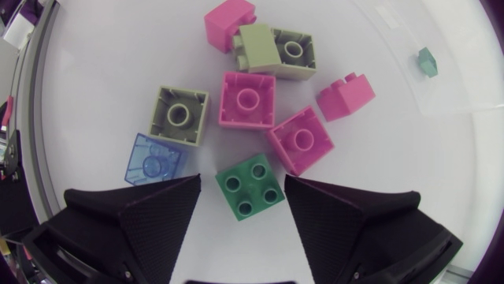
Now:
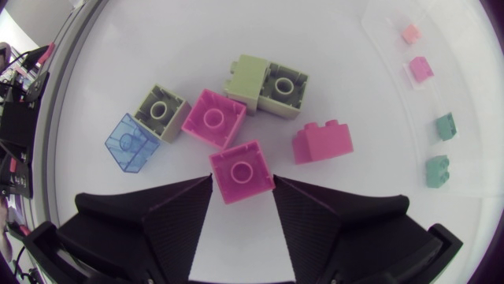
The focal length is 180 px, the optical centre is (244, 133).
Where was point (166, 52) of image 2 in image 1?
[148, 51]
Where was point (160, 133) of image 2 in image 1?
[192, 139]
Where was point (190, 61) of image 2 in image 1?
[182, 52]
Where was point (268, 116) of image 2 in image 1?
[288, 84]
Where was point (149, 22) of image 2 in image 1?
[111, 27]
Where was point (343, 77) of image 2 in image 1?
[334, 31]
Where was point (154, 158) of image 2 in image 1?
[187, 170]
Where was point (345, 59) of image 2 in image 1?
[329, 14]
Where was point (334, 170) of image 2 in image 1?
[356, 116]
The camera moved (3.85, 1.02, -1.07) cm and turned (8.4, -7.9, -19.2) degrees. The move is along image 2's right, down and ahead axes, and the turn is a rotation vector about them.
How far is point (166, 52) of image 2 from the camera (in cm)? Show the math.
Match in image 1: (148, 51)
Lens distortion: too large to triangulate
Depth by eye ≈ 15.2 cm
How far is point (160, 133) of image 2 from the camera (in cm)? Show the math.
Match in image 1: (192, 139)
Lens distortion: too large to triangulate
Depth by eye ≈ 11.4 cm
